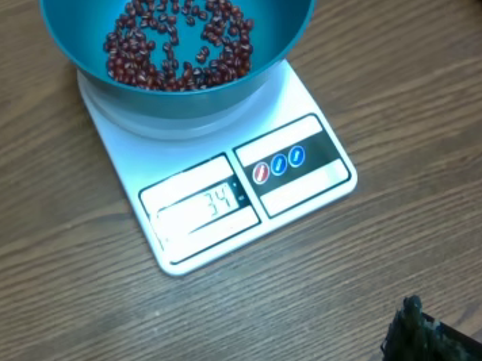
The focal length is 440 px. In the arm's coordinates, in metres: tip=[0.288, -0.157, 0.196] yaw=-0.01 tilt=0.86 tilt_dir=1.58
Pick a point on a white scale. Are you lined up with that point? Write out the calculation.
White scale: at (230, 172)
Going straight down, the gripper lands at: (187, 351)
Offset right in the image ≈ 0.029 m
Offset up in the image ≈ 0.114 m
Image right, in the arm's axes = (cos(yaw), sin(yaw)) = (cos(-0.01), sin(-0.01)) = (1.000, -0.010)
Image up, in the arm's axes = (-sin(yaw), cos(yaw)) = (0.010, 1.000)
Move = offset right * image right + offset up * image up = 0.029 * (1.000, -0.010) + 0.114 * (0.010, 1.000) = (0.030, 0.114) m
Target = tip + move = (0.288, -0.157) + (0.030, 0.114) = (0.318, -0.043) m
Length of the move = sqrt(0.030^2 + 0.114^2) = 0.118 m
Lined up (within 0.02 m)? 0.118 >= 0.02, so no
